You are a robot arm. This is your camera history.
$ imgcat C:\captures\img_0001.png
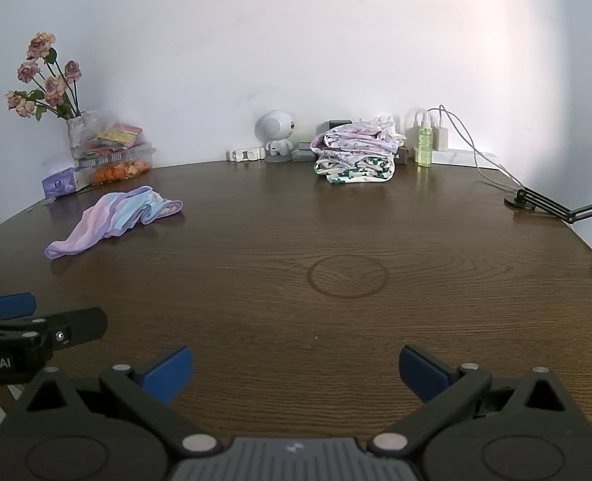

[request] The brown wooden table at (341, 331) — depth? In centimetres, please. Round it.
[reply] 23 cm.
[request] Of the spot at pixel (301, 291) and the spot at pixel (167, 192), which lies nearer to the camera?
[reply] The spot at pixel (301, 291).
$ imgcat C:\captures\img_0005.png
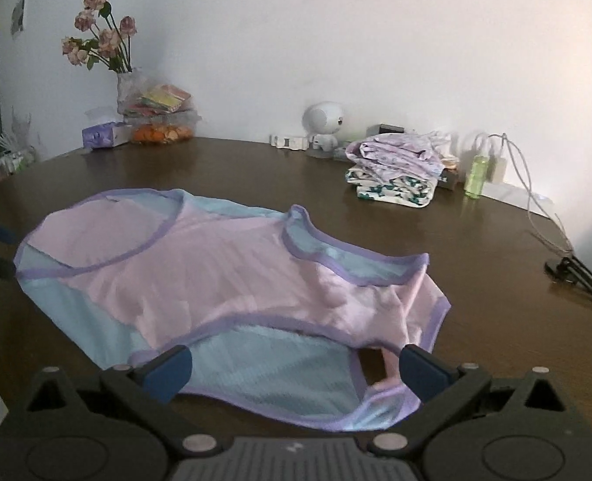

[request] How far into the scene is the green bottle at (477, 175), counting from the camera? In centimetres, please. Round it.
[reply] 56 cm.
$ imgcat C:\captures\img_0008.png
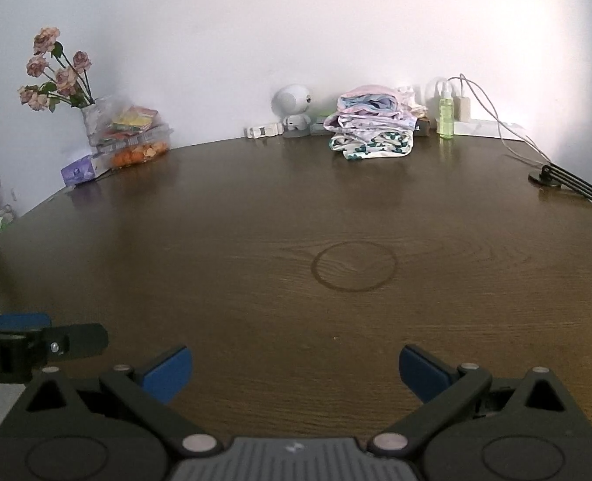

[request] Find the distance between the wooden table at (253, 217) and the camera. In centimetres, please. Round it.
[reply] 41 cm.
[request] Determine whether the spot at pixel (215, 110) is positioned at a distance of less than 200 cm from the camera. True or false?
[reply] True.
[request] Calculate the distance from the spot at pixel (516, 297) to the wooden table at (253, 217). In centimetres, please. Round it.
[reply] 31 cm.
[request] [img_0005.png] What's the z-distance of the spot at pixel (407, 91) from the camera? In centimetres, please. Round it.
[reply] 66 cm.
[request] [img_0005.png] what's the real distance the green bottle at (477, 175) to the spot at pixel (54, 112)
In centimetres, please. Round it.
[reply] 202 cm.
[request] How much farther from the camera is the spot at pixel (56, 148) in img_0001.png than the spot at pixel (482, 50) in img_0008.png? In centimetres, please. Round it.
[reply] 48 cm.
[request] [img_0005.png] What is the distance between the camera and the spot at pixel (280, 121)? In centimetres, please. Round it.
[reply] 83 cm.
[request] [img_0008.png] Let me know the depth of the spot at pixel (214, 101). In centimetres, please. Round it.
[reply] 87 cm.
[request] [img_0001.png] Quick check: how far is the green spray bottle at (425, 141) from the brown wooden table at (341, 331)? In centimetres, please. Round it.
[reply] 59 cm.
